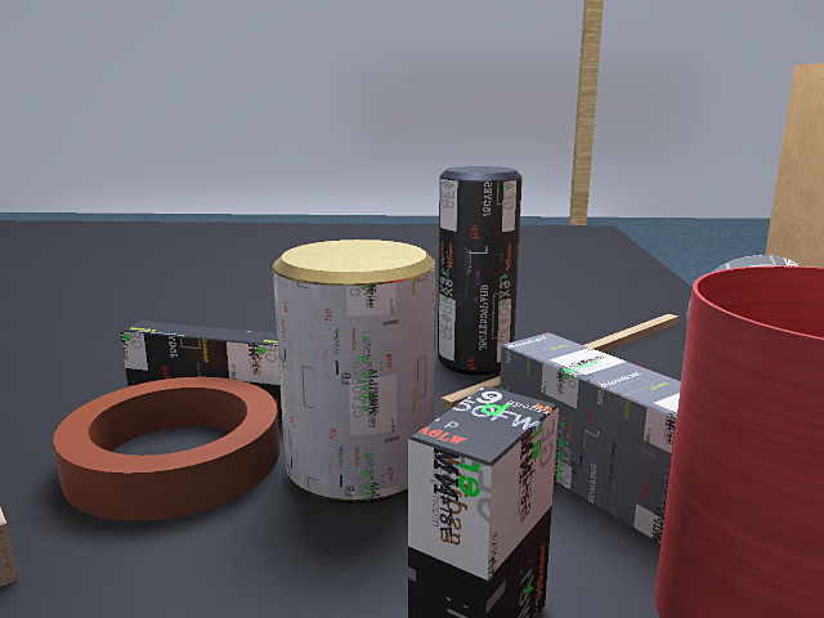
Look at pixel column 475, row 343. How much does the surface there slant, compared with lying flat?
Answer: 90°.
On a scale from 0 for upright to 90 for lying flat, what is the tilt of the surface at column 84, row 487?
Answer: 0°.
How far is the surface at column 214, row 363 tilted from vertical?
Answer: 0°.
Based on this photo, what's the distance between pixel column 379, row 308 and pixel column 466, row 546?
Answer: 4in.
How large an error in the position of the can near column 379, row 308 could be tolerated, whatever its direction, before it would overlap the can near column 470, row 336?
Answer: 4in.
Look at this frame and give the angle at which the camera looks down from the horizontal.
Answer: 17°.
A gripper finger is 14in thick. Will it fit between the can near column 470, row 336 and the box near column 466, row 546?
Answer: No.
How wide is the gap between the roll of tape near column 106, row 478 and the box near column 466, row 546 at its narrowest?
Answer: 5in.
